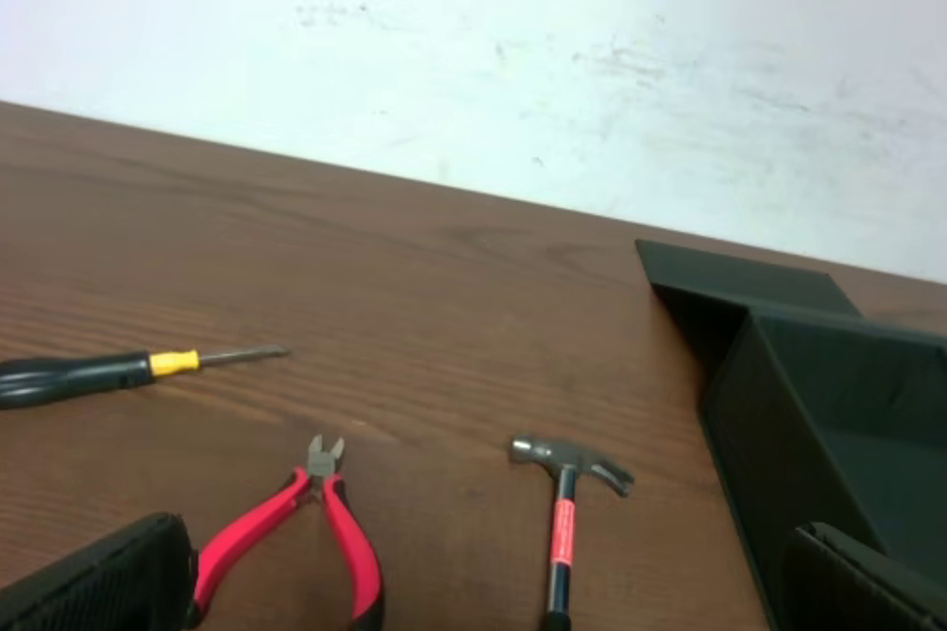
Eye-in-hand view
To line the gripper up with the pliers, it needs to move 8.4 centimeters to the left.
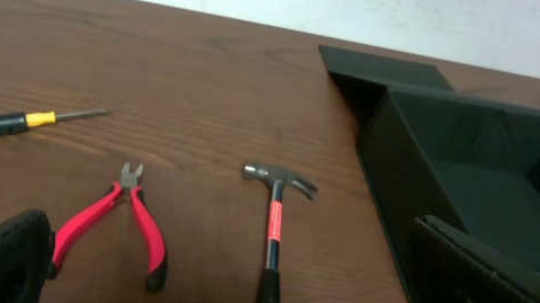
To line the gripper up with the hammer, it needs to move 3.9 centimeters to the right.
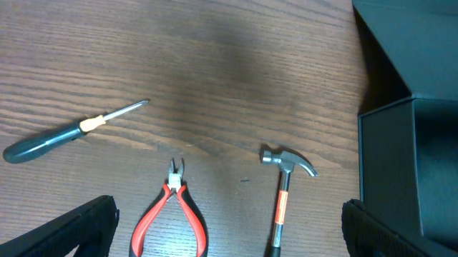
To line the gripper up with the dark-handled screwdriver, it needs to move 20.6 centimeters to the left.
